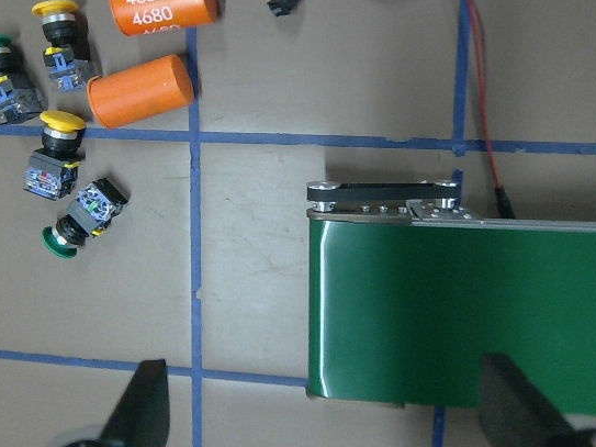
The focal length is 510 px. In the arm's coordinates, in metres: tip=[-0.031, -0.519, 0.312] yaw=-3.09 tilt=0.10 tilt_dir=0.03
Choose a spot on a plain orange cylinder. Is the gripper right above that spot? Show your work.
Plain orange cylinder: pixel (156, 87)
Going straight down, the gripper lands at: (329, 223)
Error right in the image ≈ -0.146 m
Error up in the image ≈ 0.112 m
Image right, in the arm's axes = (cos(yaw), sin(yaw)) = (cos(-3.09), sin(-3.09)) = (-0.999, -0.052)
Image up, in the arm's axes = (-sin(yaw), cos(yaw)) = (0.052, -0.999)
Move = error right × image right + error up × image up = -0.146 × (-0.999, -0.052) + 0.112 × (0.052, -0.999) = (0.152, -0.104) m
Goal = tip + move = (-0.031, -0.519) + (0.152, -0.104) = (0.121, -0.623) m
Distance to move = √(0.152² + (-0.104)²) = 0.184 m
Lined up (within 0.02 m)? 0.184 ≥ 0.02, so no
